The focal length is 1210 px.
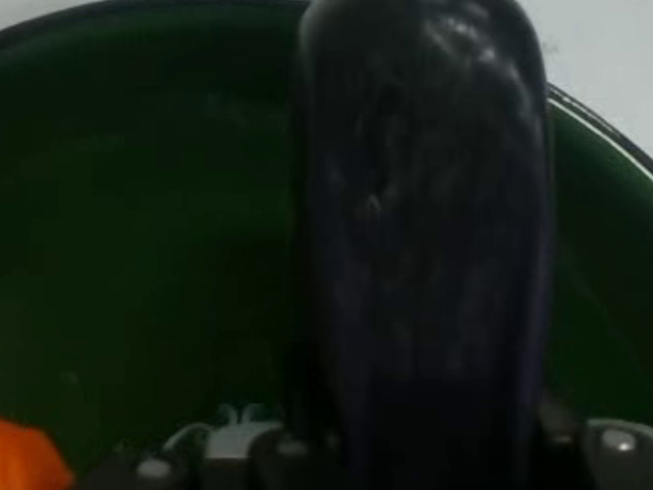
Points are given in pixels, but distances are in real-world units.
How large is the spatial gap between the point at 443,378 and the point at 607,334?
11.0cm

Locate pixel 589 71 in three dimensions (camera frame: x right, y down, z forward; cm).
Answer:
(5.7, -3.8, 27.2)

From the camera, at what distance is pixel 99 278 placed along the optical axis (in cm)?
24.7

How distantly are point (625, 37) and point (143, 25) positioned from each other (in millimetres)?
108

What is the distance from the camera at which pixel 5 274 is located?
246 mm

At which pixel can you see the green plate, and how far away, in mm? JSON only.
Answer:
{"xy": [81, 217], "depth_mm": 249}

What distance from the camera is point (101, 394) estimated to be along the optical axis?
0.798 ft

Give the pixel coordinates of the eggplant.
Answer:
[432,237]

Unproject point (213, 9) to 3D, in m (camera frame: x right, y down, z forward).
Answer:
(-0.023, -0.048, 0.244)

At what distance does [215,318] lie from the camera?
0.813 ft

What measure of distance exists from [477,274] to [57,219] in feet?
0.405

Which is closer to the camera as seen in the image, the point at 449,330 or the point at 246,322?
the point at 449,330

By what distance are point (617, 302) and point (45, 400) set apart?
117 millimetres

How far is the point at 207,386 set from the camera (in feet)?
0.805

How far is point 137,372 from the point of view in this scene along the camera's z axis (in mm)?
245

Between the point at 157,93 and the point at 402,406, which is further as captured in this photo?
the point at 157,93

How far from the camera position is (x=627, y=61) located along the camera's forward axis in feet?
0.896

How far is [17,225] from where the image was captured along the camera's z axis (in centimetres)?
24.8

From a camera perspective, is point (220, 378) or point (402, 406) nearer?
point (402, 406)
